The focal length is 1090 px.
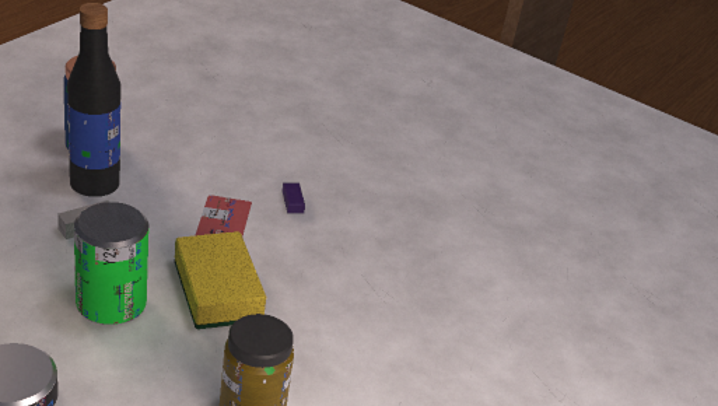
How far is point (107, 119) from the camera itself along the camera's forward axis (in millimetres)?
1226

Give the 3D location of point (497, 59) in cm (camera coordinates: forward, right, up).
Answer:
(170.6, 21.4, 22.2)

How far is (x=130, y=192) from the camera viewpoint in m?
1.299

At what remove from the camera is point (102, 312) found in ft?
3.593

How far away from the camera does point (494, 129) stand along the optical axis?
1536mm

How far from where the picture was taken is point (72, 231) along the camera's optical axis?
3.969ft

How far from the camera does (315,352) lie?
1.124m

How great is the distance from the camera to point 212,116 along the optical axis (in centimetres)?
146.0

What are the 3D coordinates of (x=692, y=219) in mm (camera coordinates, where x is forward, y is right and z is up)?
(1423, 426, -21)

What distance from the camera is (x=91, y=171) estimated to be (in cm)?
126.0
